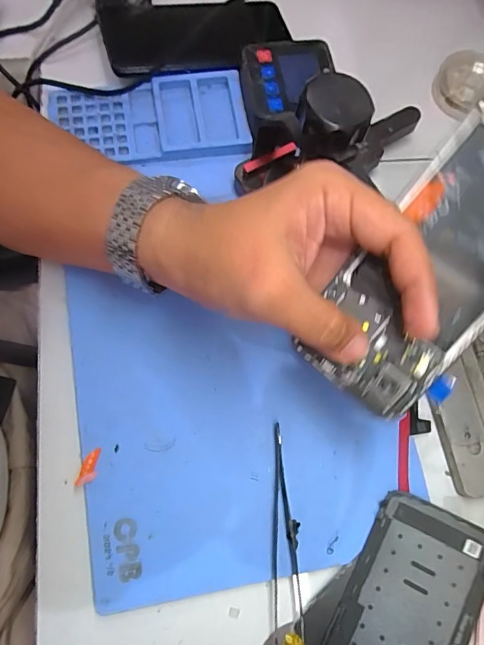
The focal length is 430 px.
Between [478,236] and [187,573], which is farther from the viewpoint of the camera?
[187,573]

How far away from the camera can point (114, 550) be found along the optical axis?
24.8cm

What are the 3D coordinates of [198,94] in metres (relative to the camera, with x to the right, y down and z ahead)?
(-0.034, -0.180, 0.373)

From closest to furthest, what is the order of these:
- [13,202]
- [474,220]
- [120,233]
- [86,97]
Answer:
[474,220], [120,233], [13,202], [86,97]

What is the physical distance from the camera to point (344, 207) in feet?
0.647

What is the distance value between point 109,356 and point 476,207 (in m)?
0.234

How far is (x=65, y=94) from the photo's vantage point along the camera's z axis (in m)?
0.363

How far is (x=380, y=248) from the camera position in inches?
7.85

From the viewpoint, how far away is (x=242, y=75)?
1.170ft

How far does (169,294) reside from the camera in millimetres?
309

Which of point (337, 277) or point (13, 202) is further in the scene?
point (13, 202)

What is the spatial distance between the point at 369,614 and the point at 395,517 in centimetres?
6.0

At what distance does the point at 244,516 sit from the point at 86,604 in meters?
0.110

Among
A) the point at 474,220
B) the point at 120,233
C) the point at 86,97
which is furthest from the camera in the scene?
the point at 86,97

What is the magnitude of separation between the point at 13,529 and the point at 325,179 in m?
0.394

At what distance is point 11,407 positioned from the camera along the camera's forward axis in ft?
1.397

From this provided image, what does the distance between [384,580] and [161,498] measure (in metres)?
0.149

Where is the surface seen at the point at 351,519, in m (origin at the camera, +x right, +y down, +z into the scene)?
(0.071, 0.129, 0.261)

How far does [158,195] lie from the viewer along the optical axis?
0.241m

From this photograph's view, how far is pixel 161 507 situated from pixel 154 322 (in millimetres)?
125

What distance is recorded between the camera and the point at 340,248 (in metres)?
0.227

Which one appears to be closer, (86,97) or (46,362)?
(46,362)

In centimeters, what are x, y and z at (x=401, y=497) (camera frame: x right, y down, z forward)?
(10.4, 11.4, 26.2)
